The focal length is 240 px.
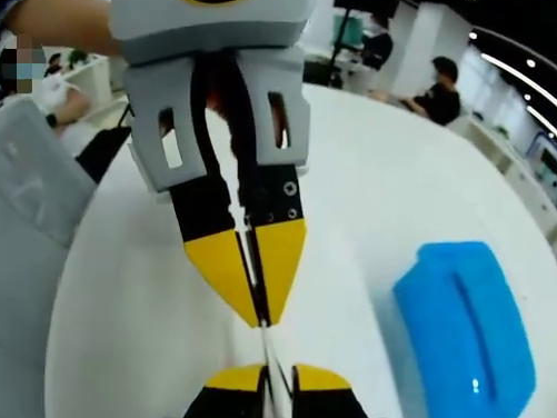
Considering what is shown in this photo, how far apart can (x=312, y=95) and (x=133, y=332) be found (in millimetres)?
591

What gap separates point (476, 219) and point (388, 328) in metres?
0.308

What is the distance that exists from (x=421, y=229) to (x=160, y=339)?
287 millimetres

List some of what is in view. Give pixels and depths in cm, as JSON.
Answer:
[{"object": "tweezers", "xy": [270, 350], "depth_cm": 12.7}]

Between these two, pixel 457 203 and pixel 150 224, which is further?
pixel 457 203

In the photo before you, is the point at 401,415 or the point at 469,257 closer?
the point at 401,415

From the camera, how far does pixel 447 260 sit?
17.2 centimetres

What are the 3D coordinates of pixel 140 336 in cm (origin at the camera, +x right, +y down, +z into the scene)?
(-9.4, 8.2, 12.2)

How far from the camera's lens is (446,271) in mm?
192

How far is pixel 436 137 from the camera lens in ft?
1.878

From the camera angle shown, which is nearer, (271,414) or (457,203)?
(271,414)

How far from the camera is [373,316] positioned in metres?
0.160

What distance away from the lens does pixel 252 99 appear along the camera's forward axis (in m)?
0.092

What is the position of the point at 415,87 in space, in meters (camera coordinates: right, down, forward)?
(2.090, -2.006, 2.890)

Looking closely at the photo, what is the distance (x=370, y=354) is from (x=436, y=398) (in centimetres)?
6.8

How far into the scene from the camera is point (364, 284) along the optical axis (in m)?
0.181

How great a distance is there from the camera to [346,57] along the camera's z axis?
6.267ft

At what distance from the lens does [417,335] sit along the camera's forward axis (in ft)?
0.452
